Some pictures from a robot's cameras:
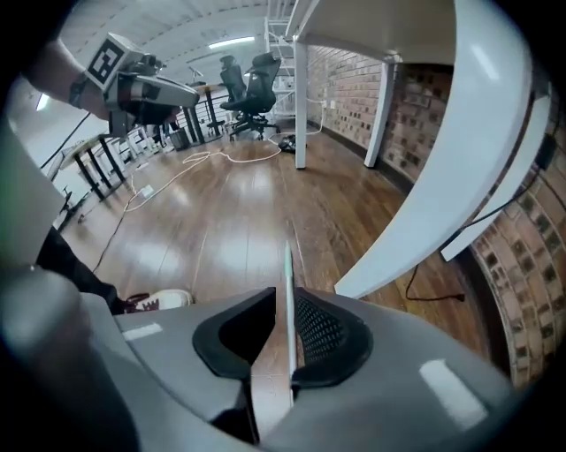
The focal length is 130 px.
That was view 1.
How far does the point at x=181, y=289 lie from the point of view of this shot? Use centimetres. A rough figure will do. Maybe 32 centimeters.
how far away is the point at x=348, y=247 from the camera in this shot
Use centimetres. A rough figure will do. Around 41 centimeters.
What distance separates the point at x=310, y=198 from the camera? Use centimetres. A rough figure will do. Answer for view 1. That's 58 centimeters.
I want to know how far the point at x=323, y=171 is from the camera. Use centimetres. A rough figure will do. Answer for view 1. Maybe 76 centimeters.
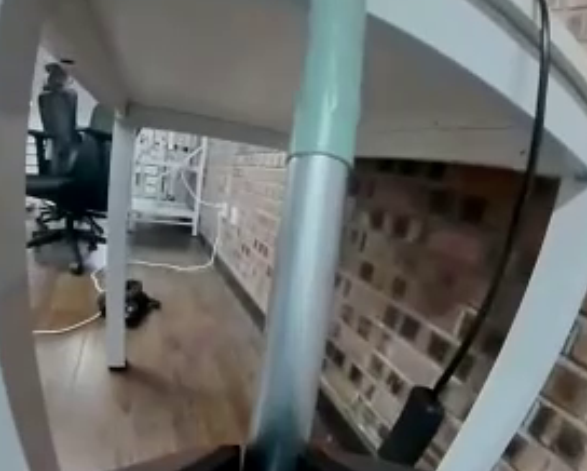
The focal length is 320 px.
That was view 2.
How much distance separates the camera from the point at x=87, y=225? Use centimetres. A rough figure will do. That's 180 centimeters.
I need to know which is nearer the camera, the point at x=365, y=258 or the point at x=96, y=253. I'd say the point at x=365, y=258.
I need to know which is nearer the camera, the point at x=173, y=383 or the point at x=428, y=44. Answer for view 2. The point at x=428, y=44 is in front.
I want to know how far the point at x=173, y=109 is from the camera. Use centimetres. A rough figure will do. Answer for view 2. Close to 75 centimeters.
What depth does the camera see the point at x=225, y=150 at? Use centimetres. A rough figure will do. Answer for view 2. The point at x=225, y=150 sits about 212 centimeters away.
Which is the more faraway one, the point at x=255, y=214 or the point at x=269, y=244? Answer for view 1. The point at x=255, y=214, it's more distant.
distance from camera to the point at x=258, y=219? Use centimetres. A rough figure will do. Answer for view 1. 51 centimeters from the camera.
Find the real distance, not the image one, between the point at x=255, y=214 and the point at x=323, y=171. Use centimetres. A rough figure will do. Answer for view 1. About 50 centimeters apart.
